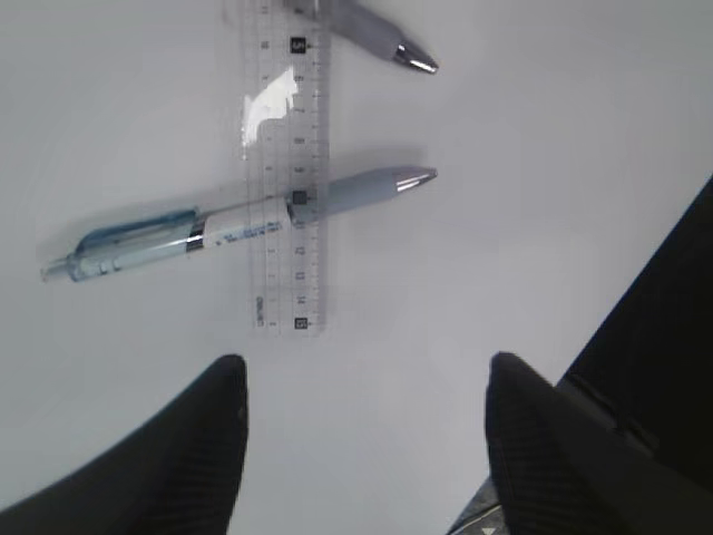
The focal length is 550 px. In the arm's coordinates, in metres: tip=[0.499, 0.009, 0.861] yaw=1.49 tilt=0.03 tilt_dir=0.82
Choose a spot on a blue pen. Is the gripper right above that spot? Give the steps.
Blue pen: pixel (224, 229)
Spot straight below the gripper: (359, 239)
Error right in the picture ≈ -0.049 m
Error up in the picture ≈ 0.007 m
Picture right, in the arm's axes = (cos(yaw), sin(yaw)) = (cos(1.49), sin(1.49)) = (0.081, 0.997)
Picture up, in the arm's axes = (-sin(yaw), cos(yaw)) = (-0.997, 0.081)
Move = error right × picture right + error up × picture up = -0.049 × (0.081, 0.997) + 0.007 × (-0.997, 0.081) = (-0.011, -0.048) m
Goal = tip + move = (0.499, 0.009) + (-0.011, -0.048) = (0.488, -0.039) m
Length of the move = √((-0.011)² + (-0.048)²) = 0.049 m
Lined up (within 0.02 m)? 0.049 ≥ 0.02, so no
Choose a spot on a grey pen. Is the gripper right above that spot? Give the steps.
Grey pen: pixel (384, 38)
Spot straight below the gripper: (359, 239)
Error right in the picture ≈ 0.007 m
Error up in the picture ≈ 0.071 m
Picture right, in the arm's axes = (cos(yaw), sin(yaw)) = (cos(1.49), sin(1.49)) = (0.081, 0.997)
Picture up, in the arm's axes = (-sin(yaw), cos(yaw)) = (-0.997, 0.081)
Move = error right × picture right + error up × picture up = 0.007 × (0.081, 0.997) + 0.071 × (-0.997, 0.081) = (-0.070, 0.013) m
Goal = tip + move = (0.499, 0.009) + (-0.070, 0.013) = (0.429, 0.022) m
Length of the move = √((-0.070)² + 0.013²) = 0.071 m
Lined up (within 0.02 m)? 0.071 ≥ 0.02, so no
